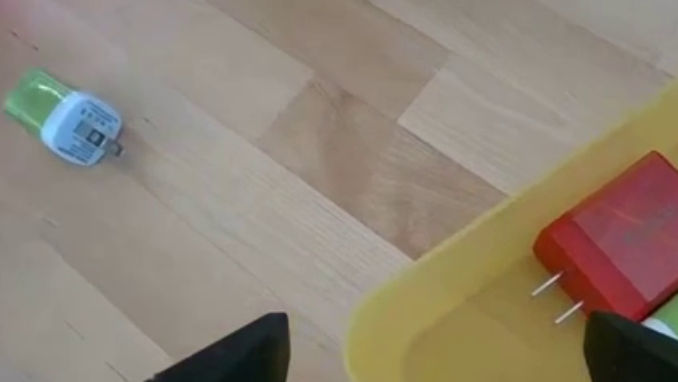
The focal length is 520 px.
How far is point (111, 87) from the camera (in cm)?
25.6
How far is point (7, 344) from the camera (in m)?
0.219
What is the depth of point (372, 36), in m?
0.255
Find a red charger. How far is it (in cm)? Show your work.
Location: (627, 247)
Edge pixels: (584, 200), (665, 299)
Span in the image = √((665 - 584)² + (299 - 200)²) = 128 px
Actual span ≈ 4.4 cm
Distance from the camera = focal length × actual span / span in the image = 520 × 4.4 / 128 = 17.9 cm
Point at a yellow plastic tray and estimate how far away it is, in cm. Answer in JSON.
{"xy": [467, 369], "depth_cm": 20.3}
